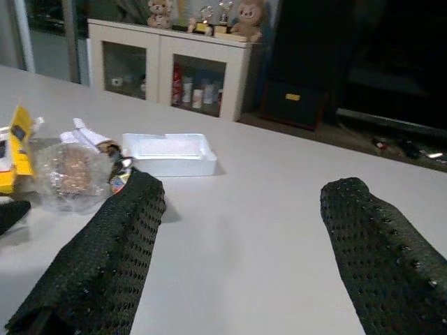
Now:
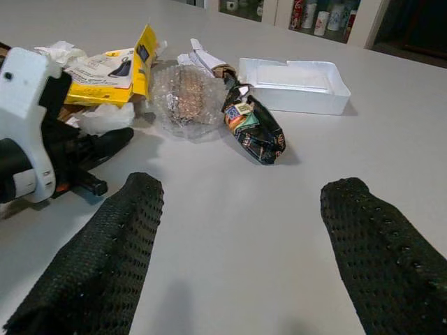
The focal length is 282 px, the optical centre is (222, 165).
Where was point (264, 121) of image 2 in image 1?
hidden
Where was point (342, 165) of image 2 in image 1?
[214, 215]
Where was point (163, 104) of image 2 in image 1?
[47, 182]
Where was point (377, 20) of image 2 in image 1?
[239, 97]
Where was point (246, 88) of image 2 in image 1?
[129, 160]
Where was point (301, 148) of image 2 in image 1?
[181, 206]
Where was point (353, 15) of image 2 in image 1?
[221, 92]
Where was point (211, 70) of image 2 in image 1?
[96, 146]
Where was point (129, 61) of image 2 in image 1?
[3, 142]
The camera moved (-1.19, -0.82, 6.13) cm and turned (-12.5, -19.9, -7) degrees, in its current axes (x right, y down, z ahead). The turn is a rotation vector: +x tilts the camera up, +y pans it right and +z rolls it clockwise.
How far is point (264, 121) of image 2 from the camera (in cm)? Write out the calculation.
Same point in image 1: hidden, so can't triangulate
Estimated depth ≈ 29.5 cm
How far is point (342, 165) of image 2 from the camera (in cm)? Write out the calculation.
Same point in image 1: (214, 215)
Lens distortion: small
With the camera's turn undone = (214, 215) rotated by (12.5, 19.9, 7) degrees = (312, 158)
Disparity in x = 312 − 342 = -30 px
Pixels from centre = 312 − 222 = 90 px
Depth = (focal length × move right − pixels from centre × move ahead) ÷ disparity = (282 × (-1.19) − 90 × 6.13) ÷ (-30) = (-335.58 − 551.7) ÷ (-30) = -887.28 ÷ (-30) = 29.6 cm
